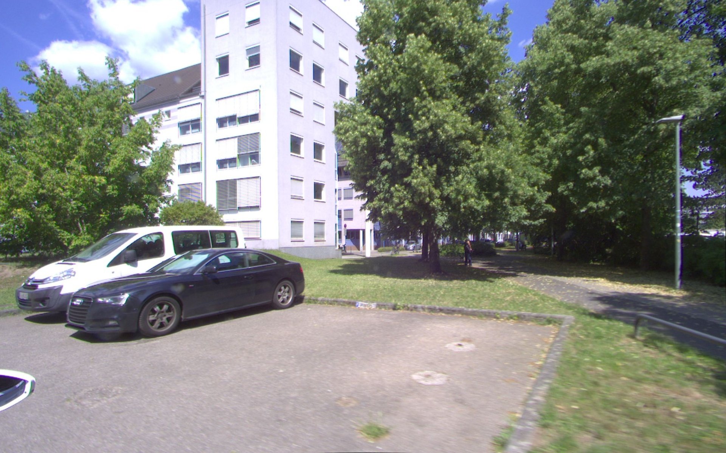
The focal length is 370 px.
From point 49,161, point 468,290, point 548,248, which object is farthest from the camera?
point 548,248

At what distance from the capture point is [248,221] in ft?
89.8

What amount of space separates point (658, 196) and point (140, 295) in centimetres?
1422

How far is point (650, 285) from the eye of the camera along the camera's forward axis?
11173mm

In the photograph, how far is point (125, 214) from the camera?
1536 centimetres

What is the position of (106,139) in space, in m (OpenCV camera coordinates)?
(-10.44, -3.69, 15.06)

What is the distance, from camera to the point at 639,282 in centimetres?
1206

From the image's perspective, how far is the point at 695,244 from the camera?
546 inches

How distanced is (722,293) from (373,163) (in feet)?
34.9

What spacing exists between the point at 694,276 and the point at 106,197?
22.5 metres

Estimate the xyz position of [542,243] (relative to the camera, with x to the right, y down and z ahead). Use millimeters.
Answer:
(15552, 866, 32186)

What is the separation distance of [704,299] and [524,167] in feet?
20.9

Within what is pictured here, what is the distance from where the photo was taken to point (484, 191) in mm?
12628

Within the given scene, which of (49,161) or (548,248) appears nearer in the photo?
(49,161)

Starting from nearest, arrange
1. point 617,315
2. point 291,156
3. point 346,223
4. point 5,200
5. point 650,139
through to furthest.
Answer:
point 617,315 → point 650,139 → point 5,200 → point 291,156 → point 346,223

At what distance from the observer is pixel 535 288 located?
1129 cm

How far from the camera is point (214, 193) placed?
28947 millimetres

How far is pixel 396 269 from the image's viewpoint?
59.1 feet

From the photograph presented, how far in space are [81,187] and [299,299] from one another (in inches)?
413

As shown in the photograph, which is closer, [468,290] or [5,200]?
[468,290]

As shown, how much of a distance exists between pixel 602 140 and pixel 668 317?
23.5ft

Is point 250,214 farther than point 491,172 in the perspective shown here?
Yes

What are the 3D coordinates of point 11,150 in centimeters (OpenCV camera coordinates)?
(-1376, -312, 1450)
